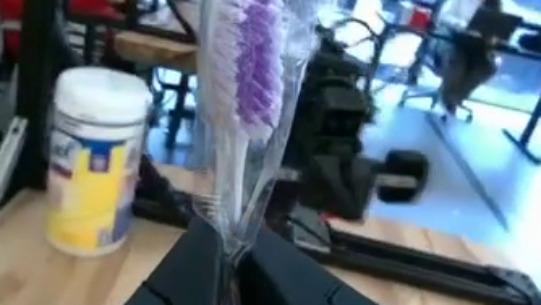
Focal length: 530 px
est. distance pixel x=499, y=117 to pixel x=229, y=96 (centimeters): 475
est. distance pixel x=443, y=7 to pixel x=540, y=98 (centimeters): 106
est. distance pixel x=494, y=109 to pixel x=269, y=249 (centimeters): 474
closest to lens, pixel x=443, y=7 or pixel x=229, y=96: pixel x=229, y=96
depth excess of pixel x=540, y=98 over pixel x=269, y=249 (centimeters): 431
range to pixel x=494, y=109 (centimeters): 448
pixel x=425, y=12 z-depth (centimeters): 428
